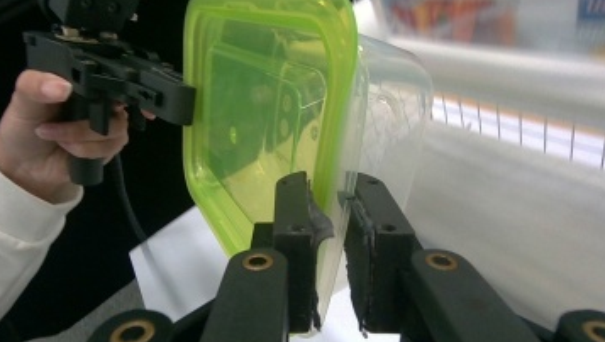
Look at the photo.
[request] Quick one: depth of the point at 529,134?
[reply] 16.1 in.
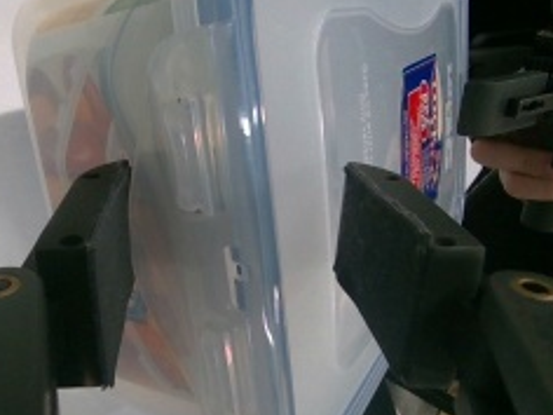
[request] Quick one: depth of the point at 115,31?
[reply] 4.2 in.
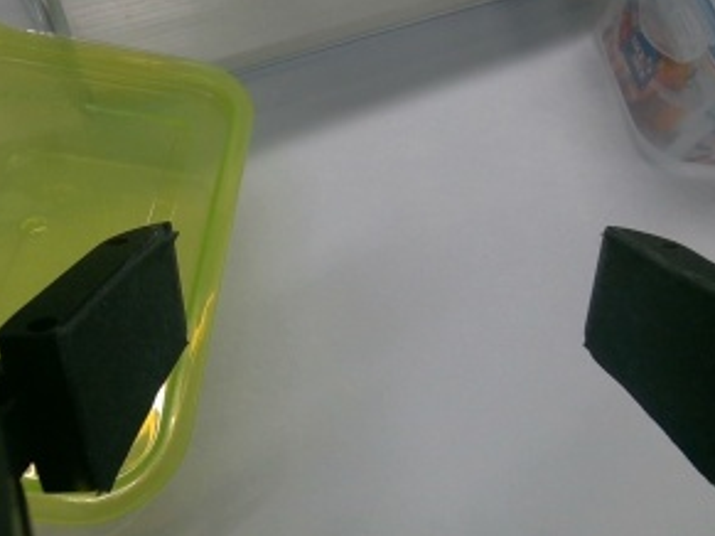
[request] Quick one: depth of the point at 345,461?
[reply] 7.2 in.
